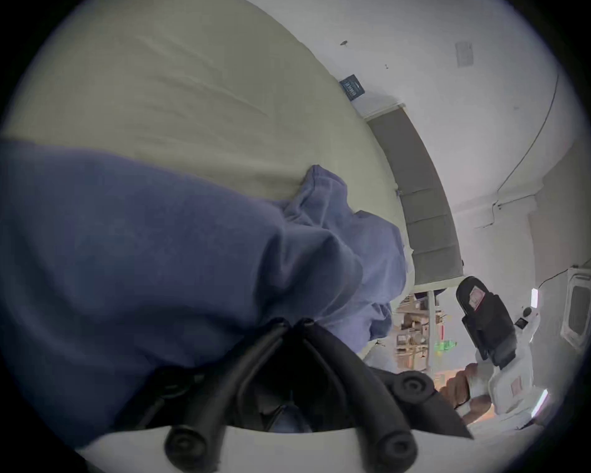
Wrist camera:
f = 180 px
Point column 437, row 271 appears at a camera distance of 68.9cm.
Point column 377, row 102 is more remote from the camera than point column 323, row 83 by 51.4cm.
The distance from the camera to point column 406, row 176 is 83.4cm.
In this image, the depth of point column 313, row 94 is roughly 28.5cm.
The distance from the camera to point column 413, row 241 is 78.1cm.
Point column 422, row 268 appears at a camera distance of 73.6cm.
